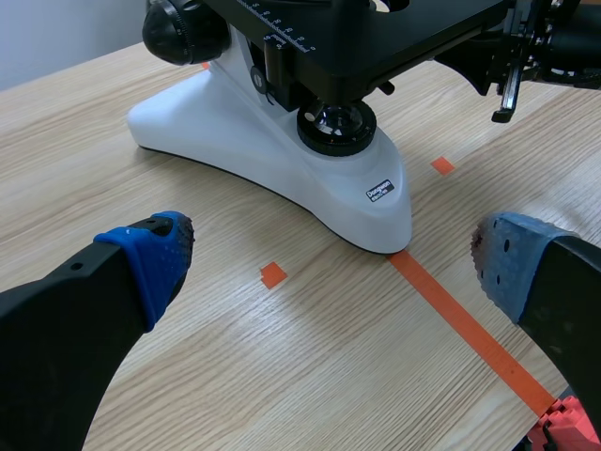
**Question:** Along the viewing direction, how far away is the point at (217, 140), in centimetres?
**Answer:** 33.5cm

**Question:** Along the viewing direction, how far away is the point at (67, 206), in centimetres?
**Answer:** 35.0cm

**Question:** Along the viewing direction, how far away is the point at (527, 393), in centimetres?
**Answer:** 26.9cm

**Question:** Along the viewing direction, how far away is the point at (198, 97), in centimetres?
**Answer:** 35.2cm

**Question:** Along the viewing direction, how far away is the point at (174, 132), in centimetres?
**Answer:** 35.1cm

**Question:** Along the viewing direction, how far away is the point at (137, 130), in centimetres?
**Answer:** 36.7cm

